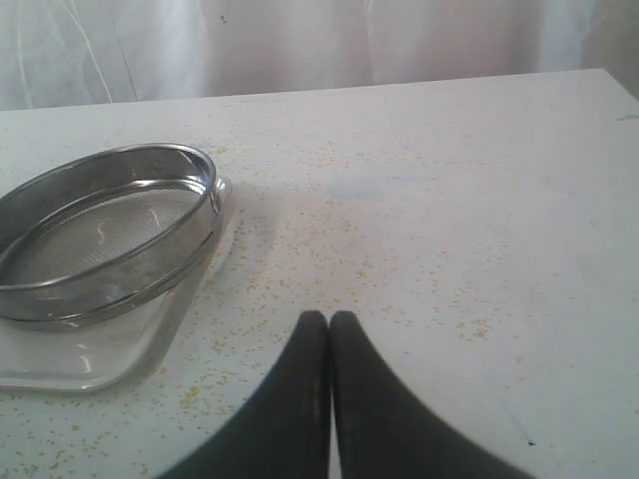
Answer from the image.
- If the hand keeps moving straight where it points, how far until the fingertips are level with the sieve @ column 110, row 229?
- 13 inches in the pointing direction.
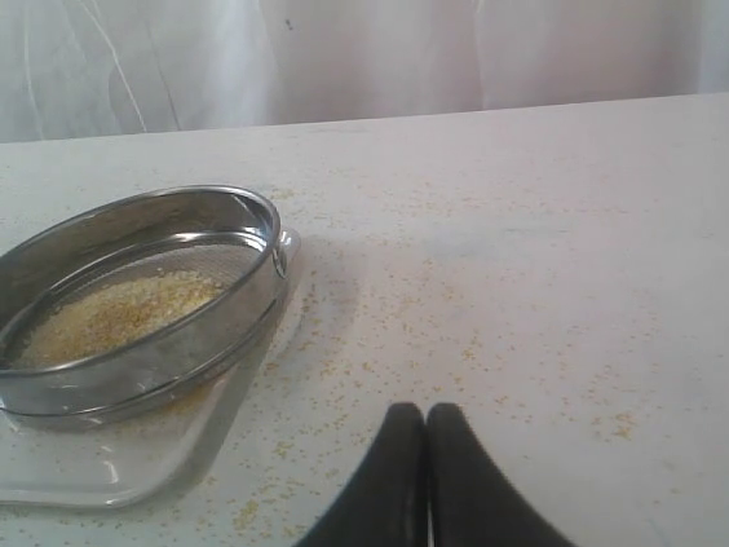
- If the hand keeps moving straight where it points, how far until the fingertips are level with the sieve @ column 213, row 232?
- 15 inches in the pointing direction.
